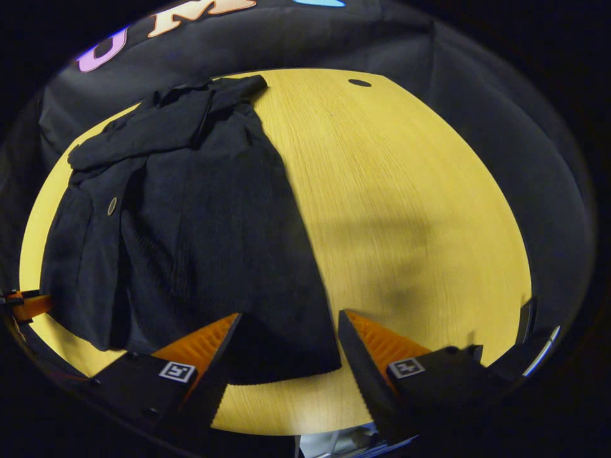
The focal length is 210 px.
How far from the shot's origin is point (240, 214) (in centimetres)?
17.8

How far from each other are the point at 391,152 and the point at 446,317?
21.7 centimetres

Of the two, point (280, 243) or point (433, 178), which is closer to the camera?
point (280, 243)

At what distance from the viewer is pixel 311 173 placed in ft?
0.70

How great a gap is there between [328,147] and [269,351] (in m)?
0.25

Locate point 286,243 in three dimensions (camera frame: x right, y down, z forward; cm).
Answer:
(-1.5, 1.3, 17.1)

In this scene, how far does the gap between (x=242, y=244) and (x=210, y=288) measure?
4.9cm

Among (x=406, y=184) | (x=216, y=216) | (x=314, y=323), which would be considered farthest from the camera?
(x=406, y=184)

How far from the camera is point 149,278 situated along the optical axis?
0.14 meters

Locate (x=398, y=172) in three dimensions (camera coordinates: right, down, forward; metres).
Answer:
(0.107, -0.075, 0.220)

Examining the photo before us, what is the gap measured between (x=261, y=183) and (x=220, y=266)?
9.5 centimetres

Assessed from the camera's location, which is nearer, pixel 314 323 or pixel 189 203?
pixel 314 323

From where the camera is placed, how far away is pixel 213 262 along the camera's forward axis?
0.520 feet

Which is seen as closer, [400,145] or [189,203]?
[189,203]

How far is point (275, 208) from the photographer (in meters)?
0.18

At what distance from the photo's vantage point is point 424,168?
226 millimetres

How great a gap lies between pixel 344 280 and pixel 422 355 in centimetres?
9.6

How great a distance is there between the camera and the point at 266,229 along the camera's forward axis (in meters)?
0.17

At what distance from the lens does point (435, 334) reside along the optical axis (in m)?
0.14

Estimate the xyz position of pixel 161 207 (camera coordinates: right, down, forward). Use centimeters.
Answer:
(-14.5, -2.9, 17.7)

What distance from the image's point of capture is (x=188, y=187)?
186mm

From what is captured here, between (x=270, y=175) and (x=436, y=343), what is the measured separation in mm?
240

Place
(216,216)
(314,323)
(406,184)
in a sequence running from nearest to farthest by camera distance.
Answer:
(314,323)
(216,216)
(406,184)
